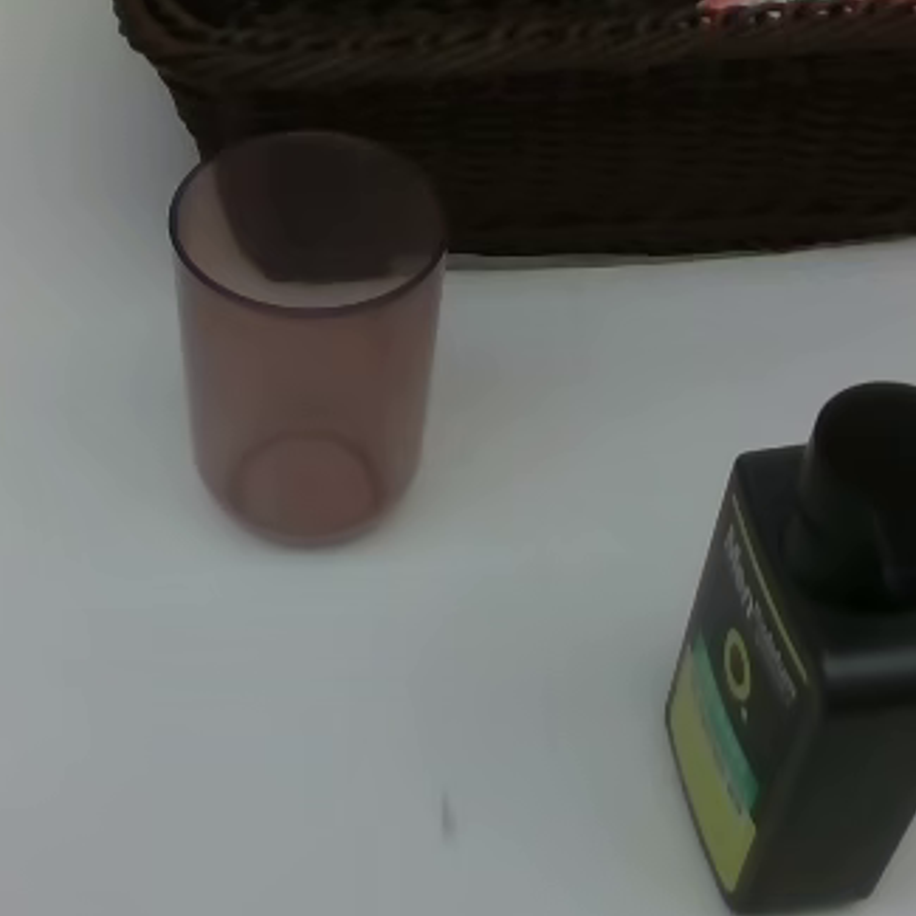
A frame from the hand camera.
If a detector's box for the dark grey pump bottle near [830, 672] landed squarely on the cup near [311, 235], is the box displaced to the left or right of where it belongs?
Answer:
Left
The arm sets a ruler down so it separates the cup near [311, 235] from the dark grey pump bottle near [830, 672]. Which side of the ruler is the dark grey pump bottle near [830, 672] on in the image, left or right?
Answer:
Right
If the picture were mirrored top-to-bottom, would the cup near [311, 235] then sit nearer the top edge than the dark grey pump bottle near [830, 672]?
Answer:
No
